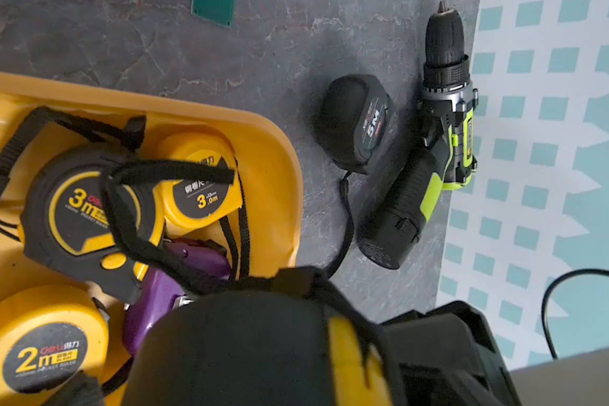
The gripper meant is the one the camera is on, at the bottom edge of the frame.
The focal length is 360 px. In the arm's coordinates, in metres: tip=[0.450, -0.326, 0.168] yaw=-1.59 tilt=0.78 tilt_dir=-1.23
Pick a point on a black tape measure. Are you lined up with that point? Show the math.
Black tape measure: pixel (65, 237)
Spot straight below the gripper: (100, 262)
Gap right in the image ≈ -0.015 m
Gap up in the image ≈ 0.016 m
Image right, in the arm's axes = (cos(yaw), sin(yaw)) = (cos(-1.59), sin(-1.59)) = (-0.019, -1.000)
Image up, in the arm's axes = (-sin(yaw), cos(yaw)) = (1.000, -0.019)
Move = gap right × image right + gap up × image up = -0.015 × (-0.019, -1.000) + 0.016 × (1.000, -0.019) = (0.016, 0.015) m
Target = tip + move = (0.450, -0.326) + (0.016, 0.015) = (0.466, -0.311) m
Length of the move = √(0.016² + 0.015²) = 0.022 m
Lined up (within 0.02 m)? 0.022 ≥ 0.02, so no
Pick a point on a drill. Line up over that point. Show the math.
Drill: pixel (439, 166)
Spot straight below the gripper: (100, 262)
Gap right in the image ≈ 0.345 m
Gap up in the image ≈ 0.016 m
Image right, in the arm's axes = (cos(yaw), sin(yaw)) = (cos(-1.59), sin(-1.59)) = (-0.019, -1.000)
Image up, in the arm's axes = (-sin(yaw), cos(yaw)) = (1.000, -0.019)
Move = gap right × image right + gap up × image up = 0.345 × (-0.019, -1.000) + 0.016 × (1.000, -0.019) = (0.009, -0.345) m
Target = tip + move = (0.450, -0.326) + (0.009, -0.345) = (0.459, -0.671) m
Length of the move = √(0.009² + (-0.345)²) = 0.345 m
Lined up to begin with (within 0.02 m)? 0.345 ≥ 0.02, so no
